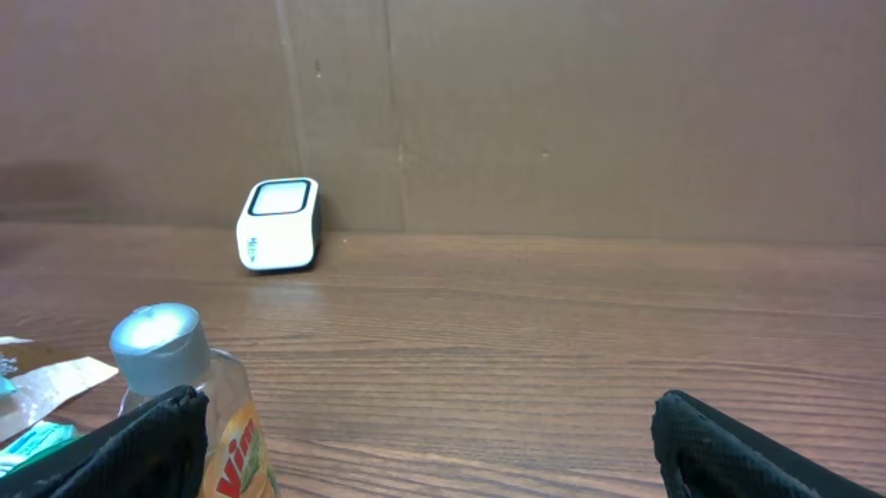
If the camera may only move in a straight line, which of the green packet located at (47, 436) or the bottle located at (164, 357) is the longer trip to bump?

the green packet

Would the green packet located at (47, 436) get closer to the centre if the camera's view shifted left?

yes

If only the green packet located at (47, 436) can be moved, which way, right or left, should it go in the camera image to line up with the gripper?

right

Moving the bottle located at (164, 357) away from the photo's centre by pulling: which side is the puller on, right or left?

left

